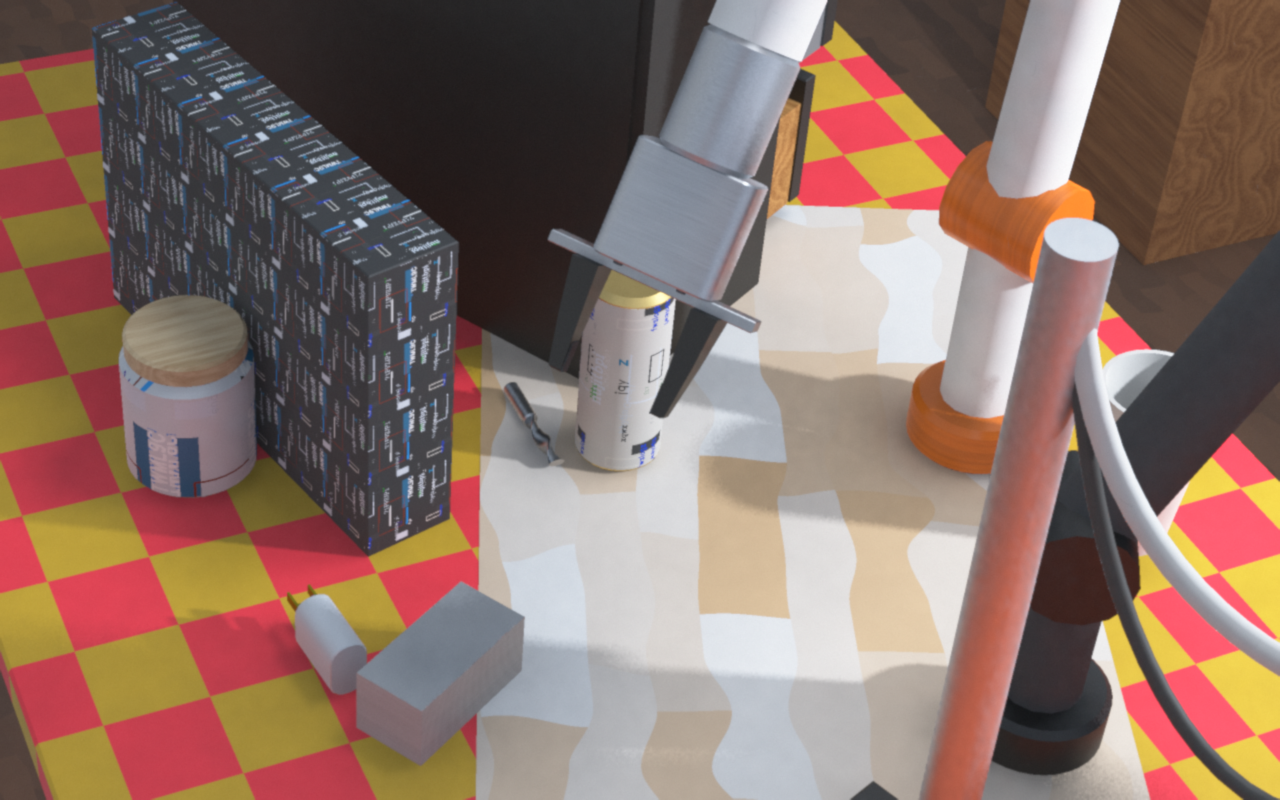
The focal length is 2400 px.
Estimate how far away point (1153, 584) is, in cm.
142.9
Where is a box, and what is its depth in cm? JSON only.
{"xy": [287, 267], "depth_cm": 134.2}
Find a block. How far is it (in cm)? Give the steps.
Location: (439, 672)
Edges: (371, 736), (507, 607)
Size in the image = √((507 - 371)² + (736 - 607)²) = 187 px
True size ≈ 10.2 cm
Distance from the camera = focal length · true size / size in the image = 2400 · 10.2 / 187 = 130.9 cm
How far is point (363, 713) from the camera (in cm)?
128.3
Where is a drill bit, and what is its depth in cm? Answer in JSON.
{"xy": [531, 422], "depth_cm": 148.7}
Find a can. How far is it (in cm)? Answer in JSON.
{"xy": [623, 375], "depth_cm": 141.8}
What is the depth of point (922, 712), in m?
1.334
